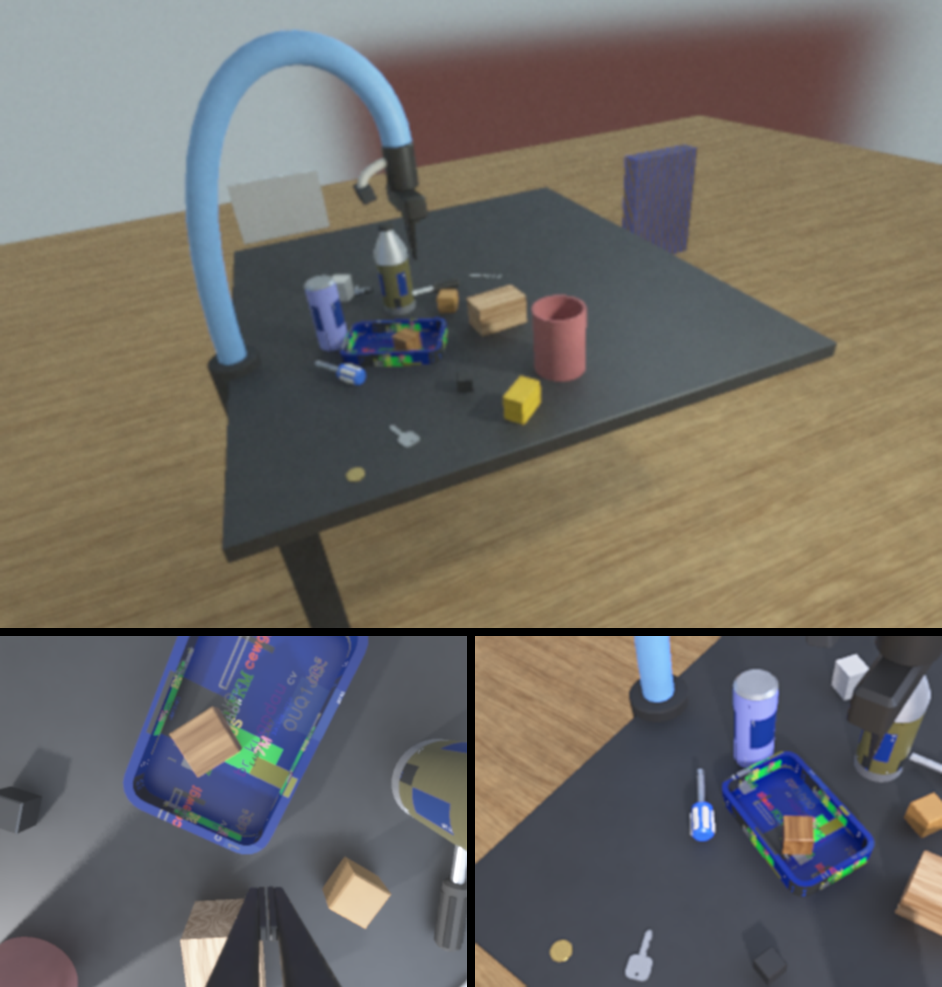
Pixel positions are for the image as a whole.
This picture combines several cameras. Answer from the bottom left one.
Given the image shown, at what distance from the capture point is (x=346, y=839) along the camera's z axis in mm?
282

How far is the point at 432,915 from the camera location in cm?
29.2

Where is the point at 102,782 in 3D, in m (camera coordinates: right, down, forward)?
(-0.102, -0.023, 0.288)

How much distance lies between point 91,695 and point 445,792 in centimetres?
25.1

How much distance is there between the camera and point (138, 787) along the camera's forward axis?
271mm

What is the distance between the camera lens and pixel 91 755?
0.931 feet

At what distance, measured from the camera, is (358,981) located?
315 millimetres

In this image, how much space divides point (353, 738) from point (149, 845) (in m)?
0.184

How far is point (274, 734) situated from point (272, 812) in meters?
0.059

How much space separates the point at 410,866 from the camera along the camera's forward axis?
283mm

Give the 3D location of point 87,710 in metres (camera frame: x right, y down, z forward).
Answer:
(-0.108, -0.076, 0.275)

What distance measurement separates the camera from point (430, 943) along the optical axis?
0.980 feet

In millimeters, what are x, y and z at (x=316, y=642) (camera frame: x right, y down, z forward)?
(60, -120, 245)

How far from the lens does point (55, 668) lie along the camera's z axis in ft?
0.884

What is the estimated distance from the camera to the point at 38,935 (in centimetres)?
32.9
